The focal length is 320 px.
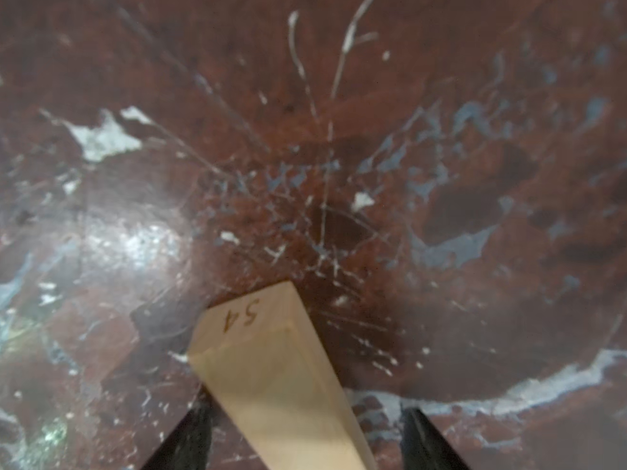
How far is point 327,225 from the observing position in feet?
0.24

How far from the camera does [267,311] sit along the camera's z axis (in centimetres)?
7.0

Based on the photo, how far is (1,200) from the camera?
0.214 feet

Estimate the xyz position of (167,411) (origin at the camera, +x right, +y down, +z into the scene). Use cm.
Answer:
(-4.5, 5.0, 9.6)

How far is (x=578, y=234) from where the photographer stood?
7.9 cm

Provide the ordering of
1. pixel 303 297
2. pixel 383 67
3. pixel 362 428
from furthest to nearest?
pixel 362 428 > pixel 303 297 > pixel 383 67

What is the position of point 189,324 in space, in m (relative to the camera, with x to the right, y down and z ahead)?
(-0.032, 0.022, 0.082)

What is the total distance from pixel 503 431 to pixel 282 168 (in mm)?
114

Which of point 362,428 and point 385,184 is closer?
point 385,184

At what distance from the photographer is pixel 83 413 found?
0.10 meters

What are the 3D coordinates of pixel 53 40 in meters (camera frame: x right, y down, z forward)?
(-0.045, -0.031, 0.054)

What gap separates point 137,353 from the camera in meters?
0.09

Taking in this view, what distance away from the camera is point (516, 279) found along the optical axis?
84 millimetres

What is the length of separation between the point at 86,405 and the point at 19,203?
0.06 metres

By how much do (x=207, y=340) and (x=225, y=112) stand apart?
0.145 feet

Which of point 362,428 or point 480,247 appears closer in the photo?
point 480,247

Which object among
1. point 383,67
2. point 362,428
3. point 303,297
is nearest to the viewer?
point 383,67

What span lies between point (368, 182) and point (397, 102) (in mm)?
15

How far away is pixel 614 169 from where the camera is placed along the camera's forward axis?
0.237 ft

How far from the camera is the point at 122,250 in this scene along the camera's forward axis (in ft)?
0.24

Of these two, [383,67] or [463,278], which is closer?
[383,67]

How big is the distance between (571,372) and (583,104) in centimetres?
7.7

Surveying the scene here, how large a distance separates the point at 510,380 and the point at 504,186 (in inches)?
2.47
